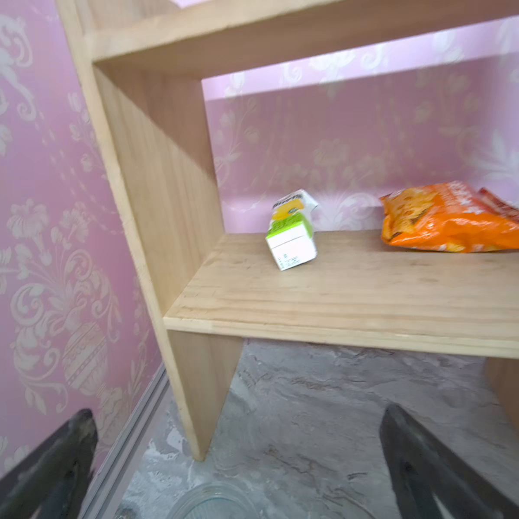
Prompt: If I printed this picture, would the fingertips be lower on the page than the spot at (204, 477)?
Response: no

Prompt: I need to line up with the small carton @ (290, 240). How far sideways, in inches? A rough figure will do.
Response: 2 in right

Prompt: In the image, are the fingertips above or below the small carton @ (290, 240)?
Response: below

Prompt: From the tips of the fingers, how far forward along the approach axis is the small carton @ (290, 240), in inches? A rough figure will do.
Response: 9 in

